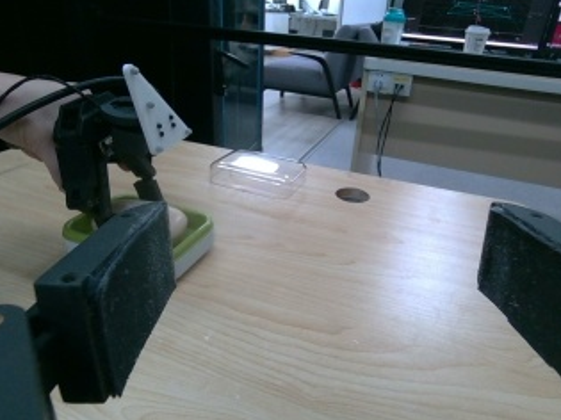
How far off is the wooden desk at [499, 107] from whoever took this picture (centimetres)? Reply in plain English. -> The z-distance from the camera to the wooden desk at [499, 107] is 114.2 centimetres.
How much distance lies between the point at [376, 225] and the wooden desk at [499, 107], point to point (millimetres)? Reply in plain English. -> distance from the point at [376, 225] to the wooden desk at [499, 107] is roughly 935 millimetres
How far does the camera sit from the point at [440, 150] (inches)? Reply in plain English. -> The camera sees the point at [440, 150] at a depth of 49.6 inches.
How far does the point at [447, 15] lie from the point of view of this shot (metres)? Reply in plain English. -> Relative to the camera, the point at [447, 15] sits at a depth of 1.324 metres.
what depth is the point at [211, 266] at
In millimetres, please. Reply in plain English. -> In camera coordinates, the point at [211, 266] has a depth of 391 millimetres.
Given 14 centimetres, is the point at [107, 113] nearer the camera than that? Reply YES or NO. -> NO.
